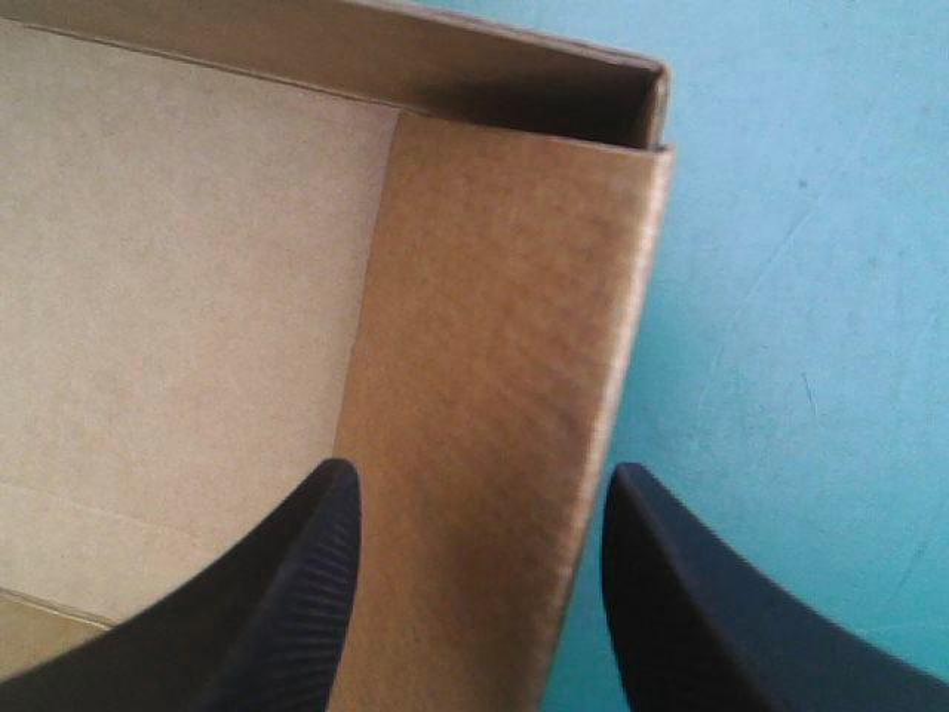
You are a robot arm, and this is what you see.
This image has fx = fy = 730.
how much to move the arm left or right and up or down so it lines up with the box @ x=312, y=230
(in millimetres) 46 millimeters to the left, 25 millimeters up.
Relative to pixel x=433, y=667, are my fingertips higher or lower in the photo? Higher.
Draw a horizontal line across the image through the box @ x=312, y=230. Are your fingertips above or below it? Below.
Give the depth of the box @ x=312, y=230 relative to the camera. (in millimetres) Approximately 204 millimeters.
